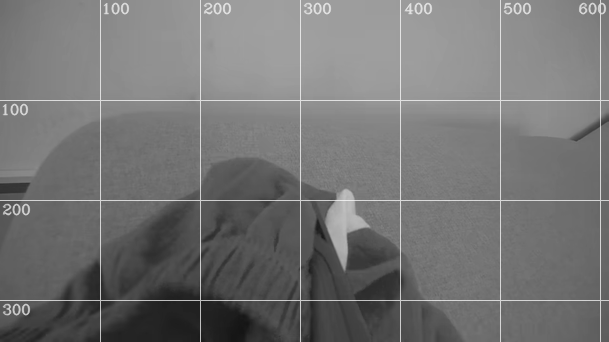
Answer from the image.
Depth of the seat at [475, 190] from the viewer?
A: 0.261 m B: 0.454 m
A
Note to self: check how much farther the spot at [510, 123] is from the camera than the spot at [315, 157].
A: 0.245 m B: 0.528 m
A
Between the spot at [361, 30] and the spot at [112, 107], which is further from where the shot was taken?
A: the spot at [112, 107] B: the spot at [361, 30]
A
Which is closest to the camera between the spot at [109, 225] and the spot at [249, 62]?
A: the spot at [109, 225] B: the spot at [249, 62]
A
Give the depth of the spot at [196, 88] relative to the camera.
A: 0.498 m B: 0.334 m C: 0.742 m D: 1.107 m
B
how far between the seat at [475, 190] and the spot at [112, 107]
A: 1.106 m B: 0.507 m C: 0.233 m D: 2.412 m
B
